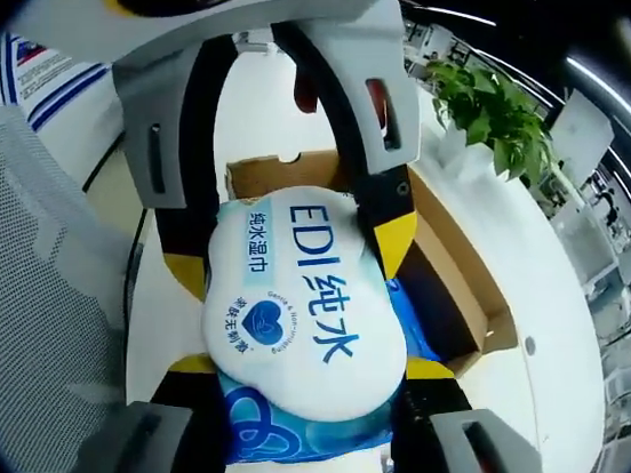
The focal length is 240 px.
How far back from the lens is the spot at column 425, row 158?
Answer: 0.557 m.
How far back from the lens is the spot at column 376, row 298?
Answer: 0.087 m.
How far back from the lens is the spot at column 359, row 368?
Answer: 0.070 m.
How far back from the lens is the spot at column 413, row 385?
Answer: 0.071 m.
How far back from the lens is the spot at column 378, row 419?
Answer: 0.067 m.
How far back from the lens is the spot at column 249, row 291?
Answer: 0.083 m.
Would you say the spot at column 374, row 418 sits under 0.037 m away from the camera?
Answer: No.
